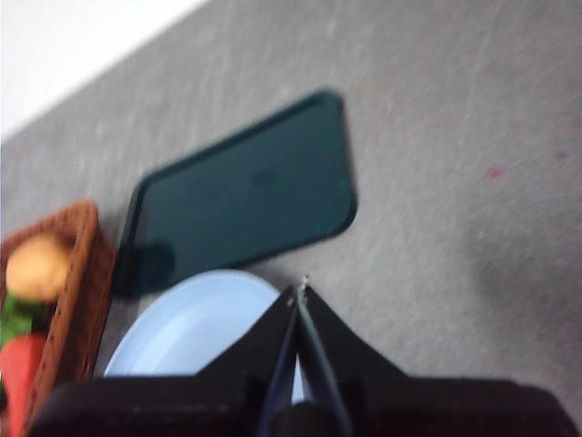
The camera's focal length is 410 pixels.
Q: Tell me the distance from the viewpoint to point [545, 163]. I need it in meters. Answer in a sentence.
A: The distance from the camera to point [545, 163] is 0.254 m.
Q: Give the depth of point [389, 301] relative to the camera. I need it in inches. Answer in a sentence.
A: From the viewpoint of this photo, point [389, 301] is 10.4 in away.
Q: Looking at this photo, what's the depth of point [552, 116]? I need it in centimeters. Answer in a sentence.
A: The camera is separated from point [552, 116] by 26.6 cm.
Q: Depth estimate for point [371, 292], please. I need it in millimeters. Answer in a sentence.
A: Point [371, 292] appears at a camera distance of 274 mm.
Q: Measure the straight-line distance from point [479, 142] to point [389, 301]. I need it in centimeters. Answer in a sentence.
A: Measured point to point, point [479, 142] and point [389, 301] are 12.7 cm apart.
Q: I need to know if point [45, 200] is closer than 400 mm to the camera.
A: nope
